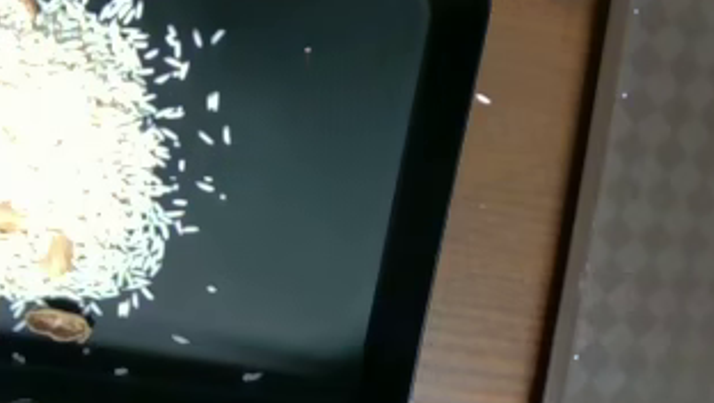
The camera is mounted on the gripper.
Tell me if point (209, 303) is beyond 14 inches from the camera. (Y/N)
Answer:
N
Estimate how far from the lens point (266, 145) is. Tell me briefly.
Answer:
Maybe 10.7 inches.
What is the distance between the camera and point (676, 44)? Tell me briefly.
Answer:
11.5 inches, roughly.
